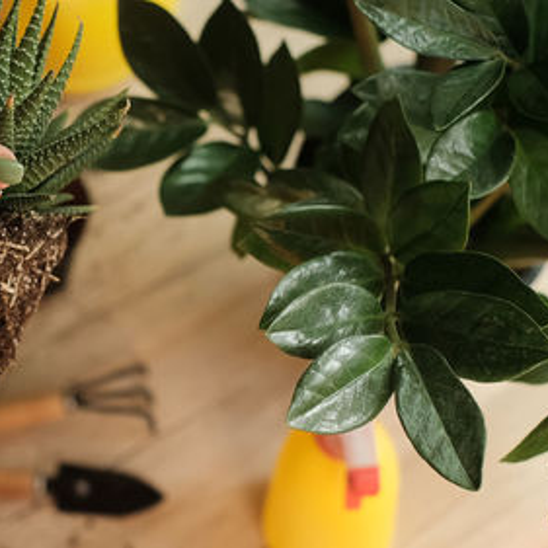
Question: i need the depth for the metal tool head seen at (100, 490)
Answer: roughly 86.3 centimeters

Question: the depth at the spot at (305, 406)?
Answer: roughly 60.4 centimeters

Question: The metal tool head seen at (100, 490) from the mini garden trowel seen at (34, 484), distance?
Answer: roughly 4.3 centimeters

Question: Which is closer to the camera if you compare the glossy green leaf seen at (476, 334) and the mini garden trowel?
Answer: the glossy green leaf

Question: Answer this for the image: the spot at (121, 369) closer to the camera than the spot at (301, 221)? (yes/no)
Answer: no

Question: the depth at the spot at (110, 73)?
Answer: roughly 97.5 centimeters

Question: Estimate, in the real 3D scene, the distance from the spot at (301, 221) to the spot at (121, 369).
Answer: roughly 28.9 centimeters

